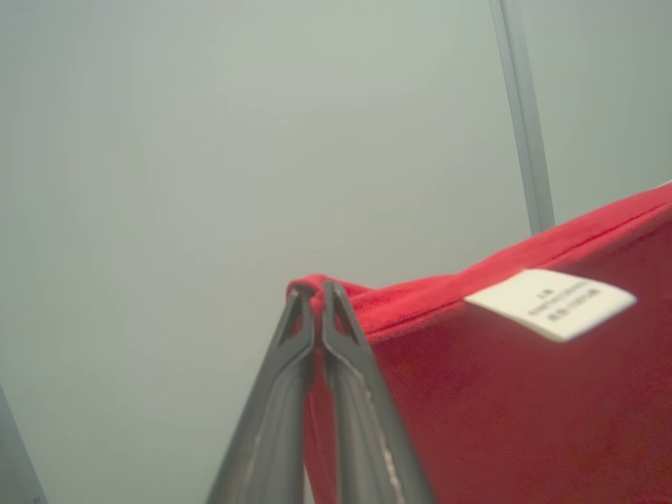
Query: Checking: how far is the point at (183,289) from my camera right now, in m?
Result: 0.483 metres.
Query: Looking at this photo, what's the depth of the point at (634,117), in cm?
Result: 73.4 centimetres.
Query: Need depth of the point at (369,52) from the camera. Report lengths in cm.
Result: 53.6 centimetres.
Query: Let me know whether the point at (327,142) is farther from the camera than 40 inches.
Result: No.
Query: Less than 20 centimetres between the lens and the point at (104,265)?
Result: No.
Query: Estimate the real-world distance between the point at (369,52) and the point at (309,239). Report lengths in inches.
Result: 12.2 inches.
